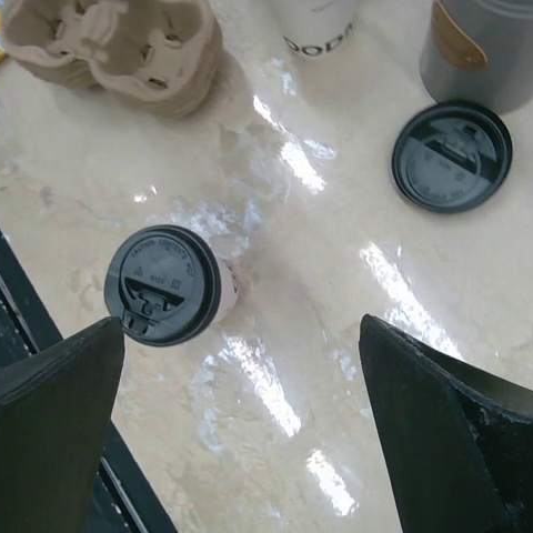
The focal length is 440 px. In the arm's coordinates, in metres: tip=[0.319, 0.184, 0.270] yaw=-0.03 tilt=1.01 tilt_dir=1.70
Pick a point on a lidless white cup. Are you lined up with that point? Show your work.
Lidless white cup: pixel (315, 27)
Spot straight below the gripper: (313, 325)
Error right in the image: about 0.015 m
Error up in the image: about 0.240 m
Image right, in the arm's axes = (cos(yaw), sin(yaw)) = (cos(-0.03), sin(-0.03)) = (1.000, -0.030)
Image up, in the arm's axes = (-sin(yaw), cos(yaw)) = (0.030, 1.000)
Move = error right * image right + error up * image up = 0.015 * (1.000, -0.030) + 0.240 * (0.030, 1.000) = (0.022, 0.240) m
Target = tip + move = (0.319, 0.184) + (0.022, 0.240) = (0.341, 0.424) m
Distance to move = sqrt(0.022^2 + 0.240^2) = 0.241 m
Lined up (within 0.02 m)? 0.241 >= 0.02, so no
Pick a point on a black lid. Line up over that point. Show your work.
Black lid: pixel (451, 161)
Spot straight below the gripper: (313, 325)
Error right in the image: about 0.122 m
Error up in the image: about 0.138 m
Image right, in the arm's axes = (cos(yaw), sin(yaw)) = (cos(-0.03), sin(-0.03)) = (1.000, -0.030)
Image up, in the arm's axes = (-sin(yaw), cos(yaw)) = (0.030, 1.000)
Move = error right * image right + error up * image up = 0.122 * (1.000, -0.030) + 0.138 * (0.030, 1.000) = (0.126, 0.134) m
Target = tip + move = (0.319, 0.184) + (0.126, 0.134) = (0.445, 0.318) m
Distance to move = sqrt(0.126^2 + 0.134^2) = 0.184 m
Already lined up (within 0.02 m)? 0.184 >= 0.02, so no
